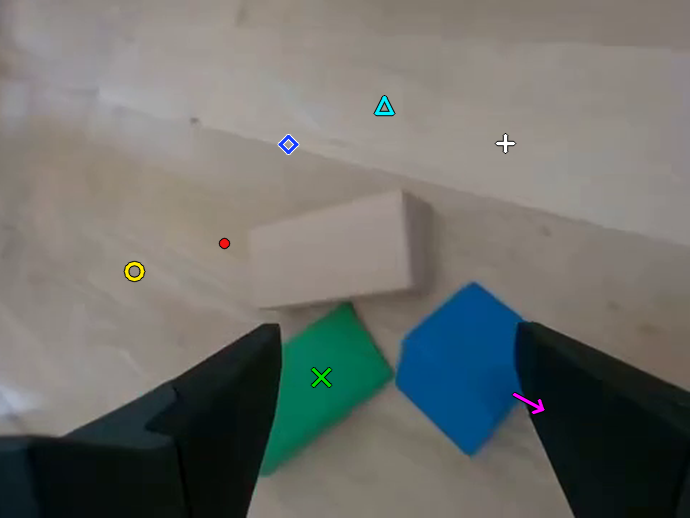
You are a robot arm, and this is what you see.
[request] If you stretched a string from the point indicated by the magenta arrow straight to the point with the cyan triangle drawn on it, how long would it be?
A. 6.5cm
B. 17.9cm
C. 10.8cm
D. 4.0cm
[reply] C
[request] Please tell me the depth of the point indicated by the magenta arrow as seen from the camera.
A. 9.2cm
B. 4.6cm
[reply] A
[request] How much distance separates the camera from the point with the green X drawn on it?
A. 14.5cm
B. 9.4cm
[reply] A
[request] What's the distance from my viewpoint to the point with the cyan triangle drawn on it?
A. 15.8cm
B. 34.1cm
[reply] A
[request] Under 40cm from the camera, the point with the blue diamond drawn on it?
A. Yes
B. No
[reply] A
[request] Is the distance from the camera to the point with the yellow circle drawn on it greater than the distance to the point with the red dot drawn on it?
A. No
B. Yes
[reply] B
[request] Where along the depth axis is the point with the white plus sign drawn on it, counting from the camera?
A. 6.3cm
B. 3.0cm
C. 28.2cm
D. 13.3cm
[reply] D
